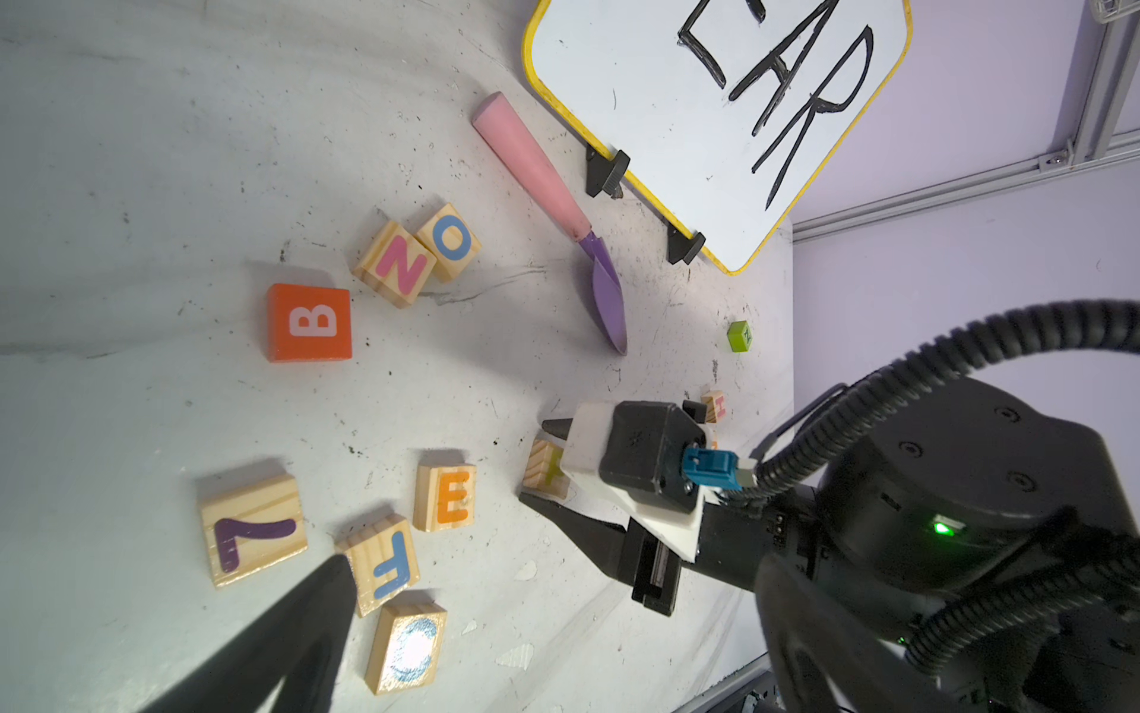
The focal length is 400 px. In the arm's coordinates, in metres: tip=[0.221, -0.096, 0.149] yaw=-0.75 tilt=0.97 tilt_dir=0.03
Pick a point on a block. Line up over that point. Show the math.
Block: pixel (251, 521)
Spot straight below the gripper: (351, 498)
Gap right in the image ≈ -0.041 m
Gap up in the image ≈ -0.001 m
Image right, in the arm's axes = (cos(yaw), sin(yaw)) = (cos(-0.75), sin(-0.75)) = (0.732, -0.682)
Image up, in the arm's axes = (-sin(yaw), cos(yaw)) = (0.682, 0.732)
Move = gap right × image right + gap up × image up = -0.041 × (0.732, -0.682) + (-0.001) × (0.682, 0.732) = (-0.031, 0.027) m
Target = tip + move = (0.221, -0.096) + (-0.031, 0.027) = (0.190, -0.069) m
Length of the move = √((-0.031)² + 0.027²) = 0.041 m
Already lined up (within 0.02 m)? 0.041 ≥ 0.02, so no
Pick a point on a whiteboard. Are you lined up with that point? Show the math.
Whiteboard: pixel (662, 78)
Spot straight below the gripper: (351, 498)
Gap right in the image ≈ 0.184 m
Gap up in the image ≈ 0.281 m
Image right, in the arm's axes = (cos(yaw), sin(yaw)) = (cos(-0.75), sin(-0.75)) = (0.732, -0.682)
Image up, in the arm's axes = (-sin(yaw), cos(yaw)) = (0.682, 0.732)
Move = gap right × image right + gap up × image up = 0.184 × (0.732, -0.682) + 0.281 × (0.682, 0.732) = (0.326, 0.080) m
Target = tip + move = (0.221, -0.096) + (0.326, 0.080) = (0.547, -0.016) m
Length of the move = √(0.326² + 0.080²) = 0.336 m
Lined up (within 0.02 m)? 0.336 ≥ 0.02, so no
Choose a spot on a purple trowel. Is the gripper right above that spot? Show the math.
Purple trowel: pixel (496, 122)
Spot straight below the gripper: (351, 498)
Gap right in the image ≈ 0.060 m
Gap up in the image ≈ 0.204 m
Image right, in the arm's axes = (cos(yaw), sin(yaw)) = (cos(-0.75), sin(-0.75)) = (0.732, -0.682)
Image up, in the arm's axes = (-sin(yaw), cos(yaw)) = (0.682, 0.732)
Move = gap right × image right + gap up × image up = 0.060 × (0.732, -0.682) + 0.204 × (0.682, 0.732) = (0.183, 0.108) m
Target = tip + move = (0.221, -0.096) + (0.183, 0.108) = (0.404, 0.012) m
Length of the move = √(0.183² + 0.108²) = 0.212 m
Lined up (within 0.02 m)? 0.212 ≥ 0.02, so no
